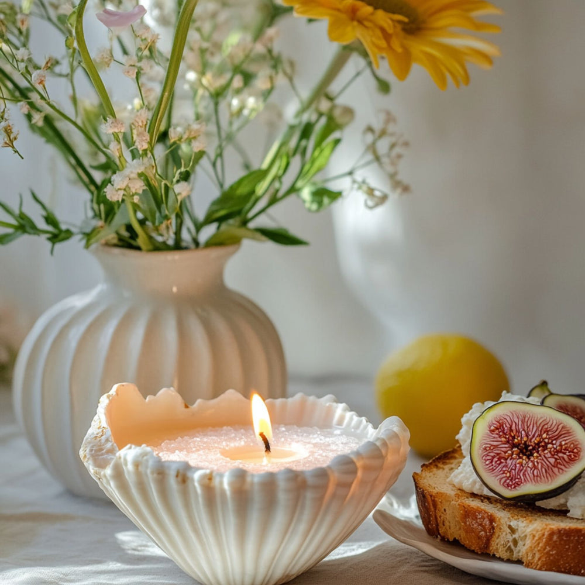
more remote of the white ceramic vase and the wax pool around wick near (254, 454): The white ceramic vase
breadth of the lemon: 7 cm
the vase neck estimated length: 6 cm
real-world larger the white ceramic vase/the wax pool around wick near (254, 454): The white ceramic vase
